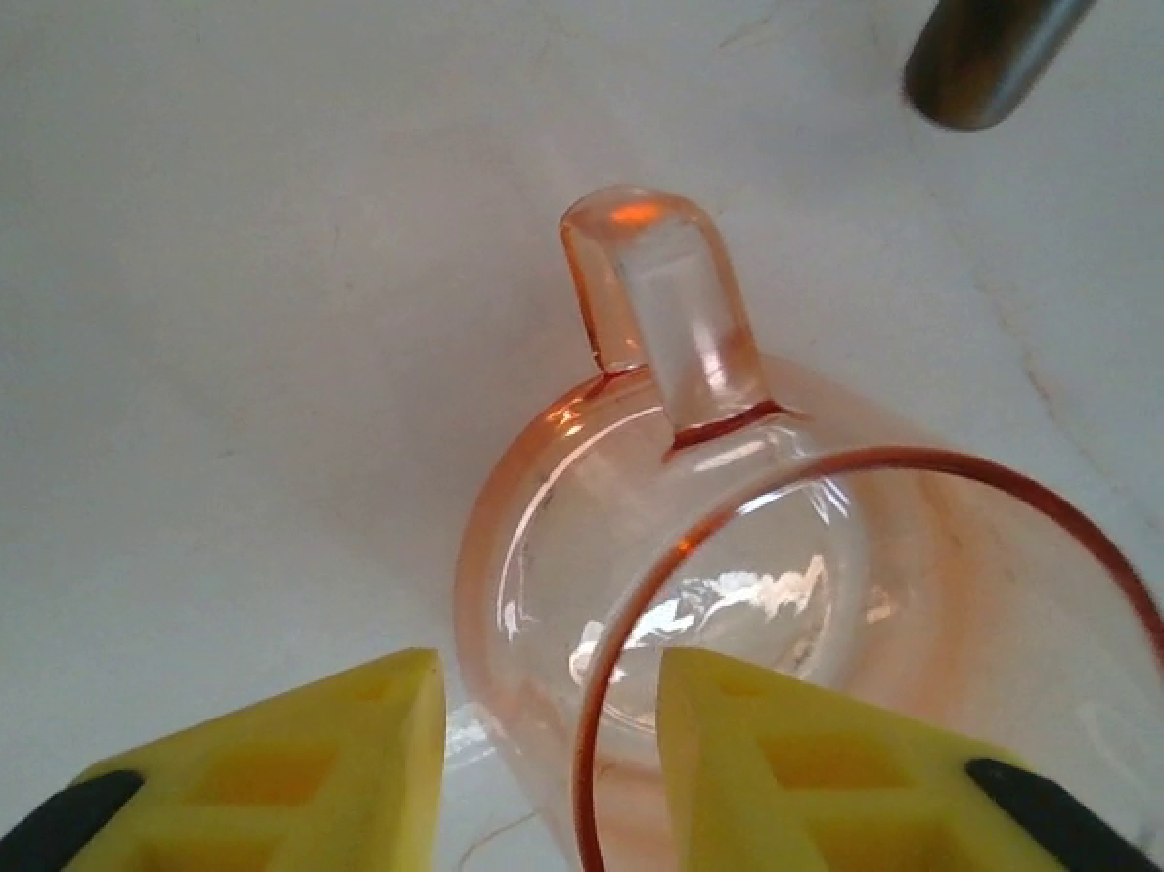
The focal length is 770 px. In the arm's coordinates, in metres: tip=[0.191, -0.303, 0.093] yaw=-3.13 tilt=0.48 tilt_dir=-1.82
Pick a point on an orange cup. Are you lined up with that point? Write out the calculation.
Orange cup: at (695, 579)
Spot straight below the gripper: (505, 565)
Error right in the image ≈ 0.042 m
Error up in the image ≈ -0.004 m
Image right, in the arm's axes = (cos(yaw), sin(yaw)) = (cos(-3.13), sin(-3.13)) = (-1.000, -0.012)
Image up, in the arm's axes = (-sin(yaw), cos(yaw)) = (0.012, -1.000)
Move = error right × image right + error up × image up = 0.042 × (-1.000, -0.012) + (-0.004) × (0.012, -1.000) = (-0.042, 0.003) m
Goal = tip + move = (0.191, -0.303) + (-0.042, 0.003) = (0.149, -0.300) m
Distance to move = √((-0.042)² + 0.003²) = 0.042 m
Lined up (within 0.02 m)? 0.042 ≥ 0.02, so no
